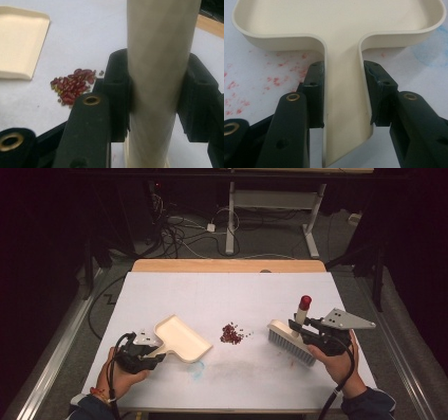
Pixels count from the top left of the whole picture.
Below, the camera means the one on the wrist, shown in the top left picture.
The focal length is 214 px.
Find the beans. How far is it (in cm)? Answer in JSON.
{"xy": [74, 84], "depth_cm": 30.4}
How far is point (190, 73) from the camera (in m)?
0.083
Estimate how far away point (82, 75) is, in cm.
32.0
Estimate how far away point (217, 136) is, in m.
0.072
